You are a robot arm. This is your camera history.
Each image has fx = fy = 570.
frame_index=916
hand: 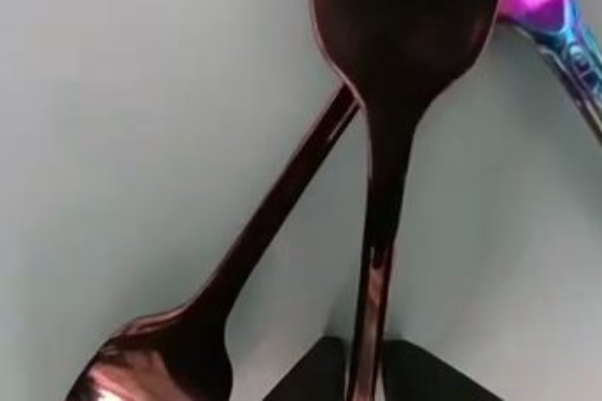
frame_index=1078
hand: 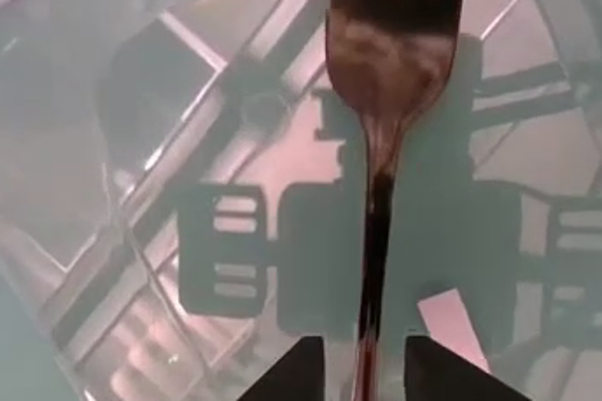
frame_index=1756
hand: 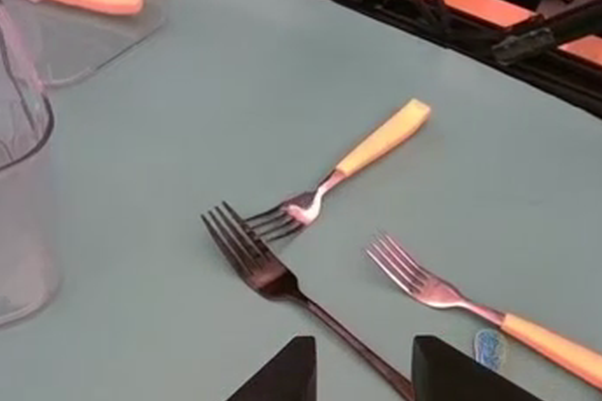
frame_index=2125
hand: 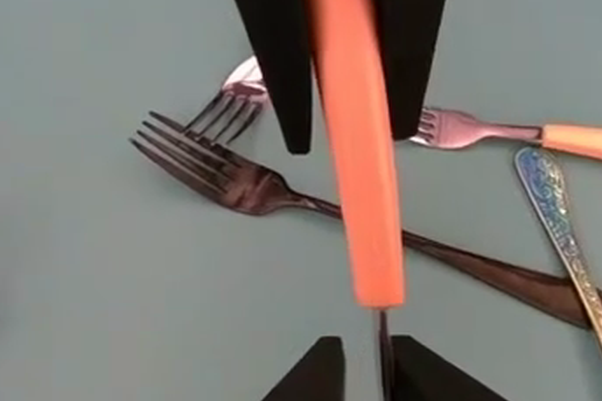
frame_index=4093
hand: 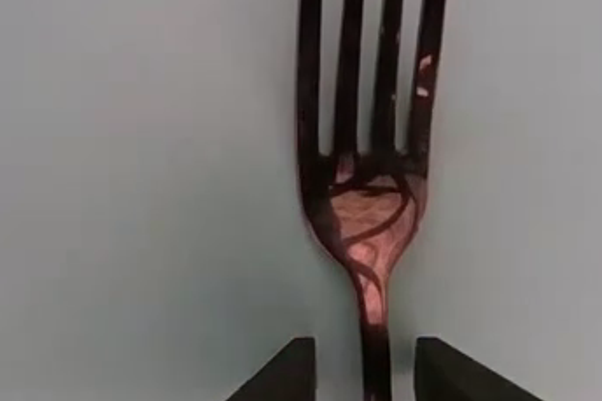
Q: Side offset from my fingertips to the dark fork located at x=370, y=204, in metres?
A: right by 0.001
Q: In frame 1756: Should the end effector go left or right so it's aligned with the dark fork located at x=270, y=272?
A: left
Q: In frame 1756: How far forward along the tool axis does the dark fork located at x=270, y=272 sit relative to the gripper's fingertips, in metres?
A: 0.208
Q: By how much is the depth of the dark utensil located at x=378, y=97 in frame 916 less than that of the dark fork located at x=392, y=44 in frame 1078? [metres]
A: 0.024
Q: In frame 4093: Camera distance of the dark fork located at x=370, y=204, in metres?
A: 0.104
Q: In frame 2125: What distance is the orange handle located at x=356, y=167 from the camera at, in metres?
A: 0.097
